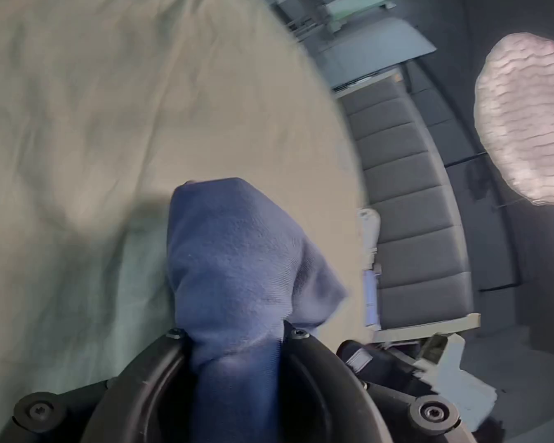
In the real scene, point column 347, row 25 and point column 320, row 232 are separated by 4.16 m, point to point.
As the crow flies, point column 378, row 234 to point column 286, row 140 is 0.60 m.
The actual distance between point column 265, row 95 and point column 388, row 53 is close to 2.92 m.
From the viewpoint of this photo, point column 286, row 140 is 0.40 m away.
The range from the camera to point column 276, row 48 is 0.54 m.
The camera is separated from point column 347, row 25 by 2.87 m.
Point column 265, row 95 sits 0.37 m from the camera.
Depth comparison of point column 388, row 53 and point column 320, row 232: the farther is point column 388, row 53.
